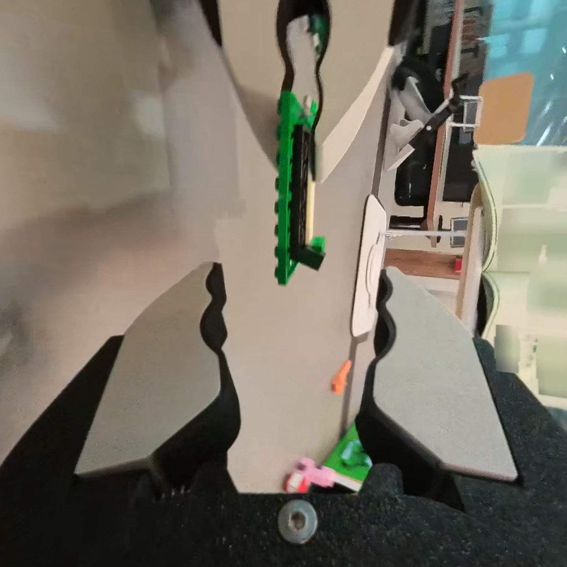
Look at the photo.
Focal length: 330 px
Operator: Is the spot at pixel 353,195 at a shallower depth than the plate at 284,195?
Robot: No.
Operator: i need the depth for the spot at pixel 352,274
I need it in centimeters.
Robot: 48.4 cm.
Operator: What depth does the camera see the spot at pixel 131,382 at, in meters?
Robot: 0.077 m.
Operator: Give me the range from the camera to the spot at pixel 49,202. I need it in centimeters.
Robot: 12.2 cm.
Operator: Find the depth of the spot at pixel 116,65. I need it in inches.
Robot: 5.4 in.
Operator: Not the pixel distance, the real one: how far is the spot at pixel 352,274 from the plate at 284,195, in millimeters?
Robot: 382 mm.
